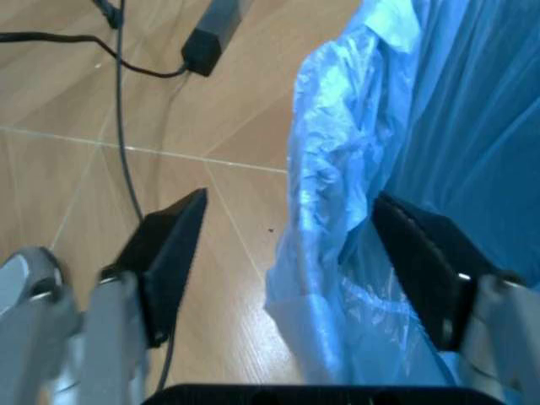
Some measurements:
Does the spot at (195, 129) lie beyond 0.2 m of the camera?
Yes.
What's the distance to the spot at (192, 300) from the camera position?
~0.341 m.
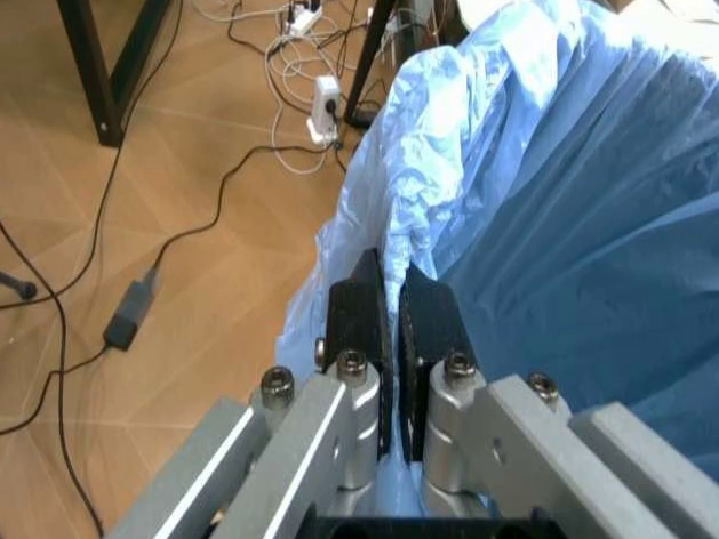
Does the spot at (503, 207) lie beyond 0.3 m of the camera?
No.
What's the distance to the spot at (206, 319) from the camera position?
~0.924 m.
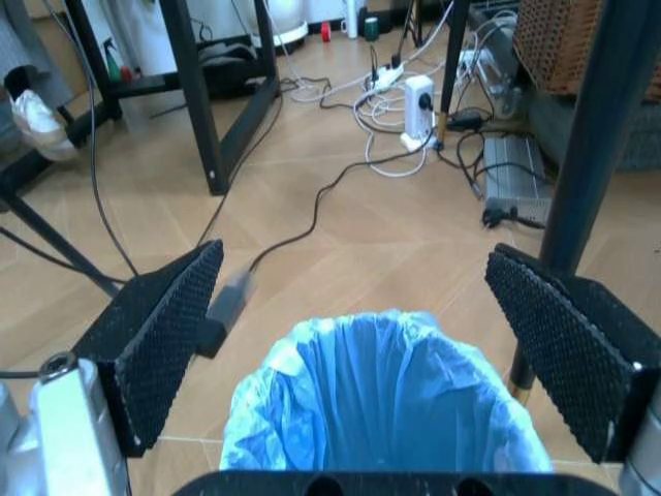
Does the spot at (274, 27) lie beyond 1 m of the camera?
Yes.
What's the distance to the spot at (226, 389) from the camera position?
~0.595 m.
